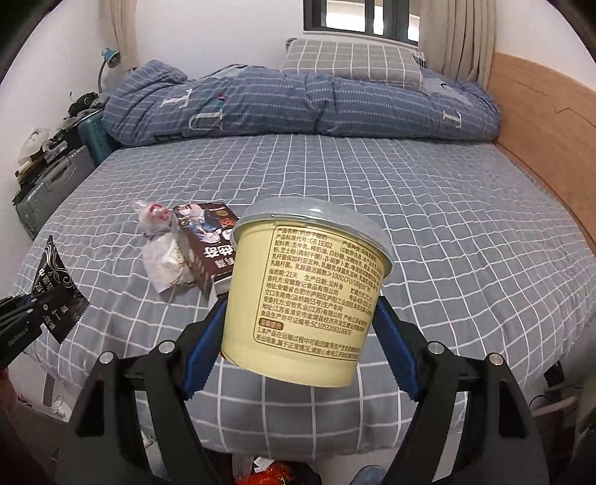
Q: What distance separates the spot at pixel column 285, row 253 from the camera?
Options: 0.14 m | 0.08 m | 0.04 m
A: 0.08 m
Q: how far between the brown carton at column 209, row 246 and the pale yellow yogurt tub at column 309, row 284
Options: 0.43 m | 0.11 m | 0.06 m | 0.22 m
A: 0.22 m
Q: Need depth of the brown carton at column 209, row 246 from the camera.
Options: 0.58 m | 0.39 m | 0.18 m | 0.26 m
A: 0.26 m
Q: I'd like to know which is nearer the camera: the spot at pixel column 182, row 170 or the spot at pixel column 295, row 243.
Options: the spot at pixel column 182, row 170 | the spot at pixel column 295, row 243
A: the spot at pixel column 295, row 243
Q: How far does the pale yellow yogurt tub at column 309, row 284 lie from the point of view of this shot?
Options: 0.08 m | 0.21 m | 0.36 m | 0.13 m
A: 0.08 m
